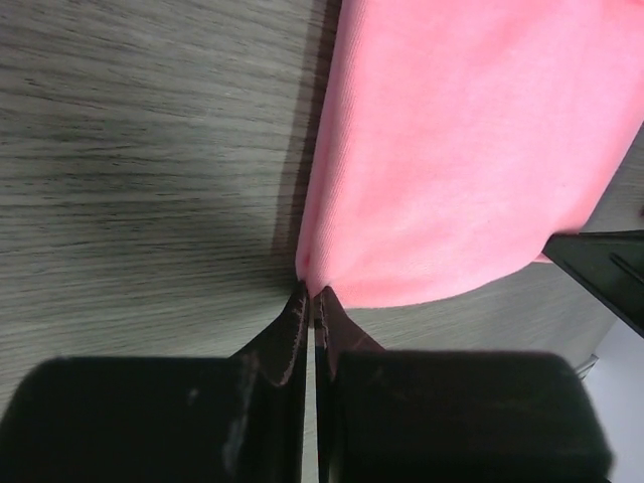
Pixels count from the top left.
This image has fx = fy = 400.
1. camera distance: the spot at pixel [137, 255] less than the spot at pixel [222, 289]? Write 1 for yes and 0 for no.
1
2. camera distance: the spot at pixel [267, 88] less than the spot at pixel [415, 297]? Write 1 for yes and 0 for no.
1
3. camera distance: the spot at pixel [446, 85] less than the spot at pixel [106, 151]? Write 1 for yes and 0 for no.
0
